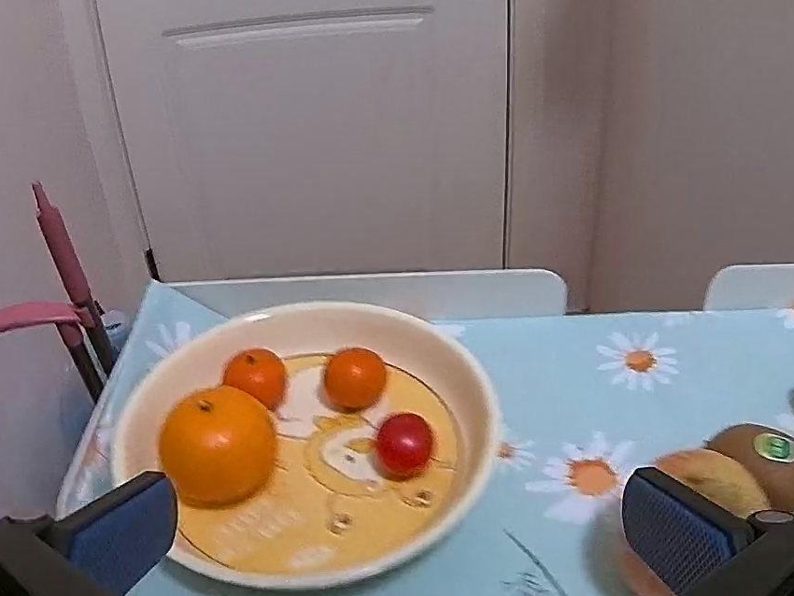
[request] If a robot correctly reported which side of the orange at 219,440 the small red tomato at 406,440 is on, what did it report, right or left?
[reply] right
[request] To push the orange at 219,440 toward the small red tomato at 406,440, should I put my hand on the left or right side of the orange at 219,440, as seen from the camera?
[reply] left
